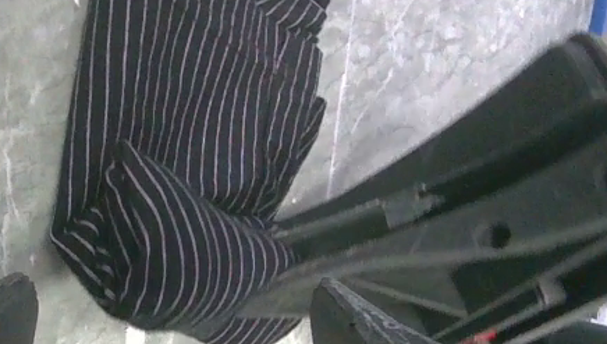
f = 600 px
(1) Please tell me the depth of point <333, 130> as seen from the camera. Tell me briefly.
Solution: I'd estimate 28.8 cm.
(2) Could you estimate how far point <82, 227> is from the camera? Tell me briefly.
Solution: Point <82, 227> sits about 17.9 cm away.
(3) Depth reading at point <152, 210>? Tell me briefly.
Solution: 17.7 cm or so.
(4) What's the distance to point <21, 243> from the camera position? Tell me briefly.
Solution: 17.0 cm or so.
